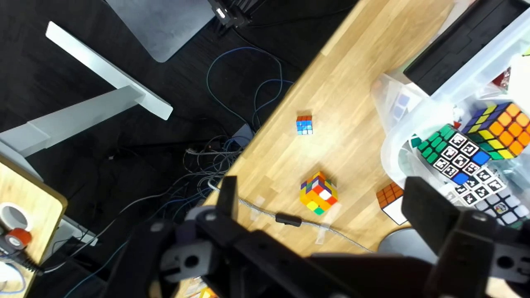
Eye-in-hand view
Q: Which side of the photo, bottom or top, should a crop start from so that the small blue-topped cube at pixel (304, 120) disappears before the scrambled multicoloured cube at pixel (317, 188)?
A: Top
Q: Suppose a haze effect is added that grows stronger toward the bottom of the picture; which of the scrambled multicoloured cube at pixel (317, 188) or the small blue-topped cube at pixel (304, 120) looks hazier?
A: The scrambled multicoloured cube
